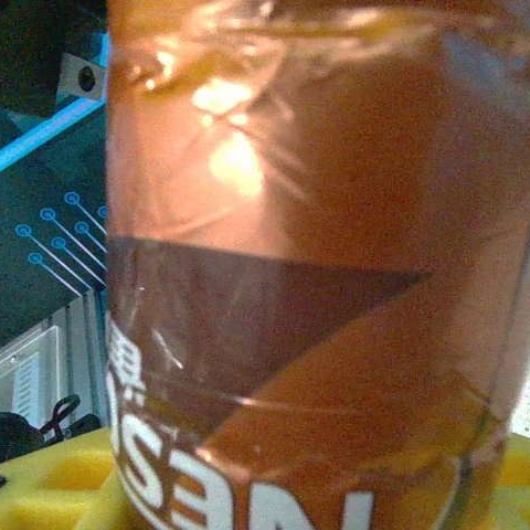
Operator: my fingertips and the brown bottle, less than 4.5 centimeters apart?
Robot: no
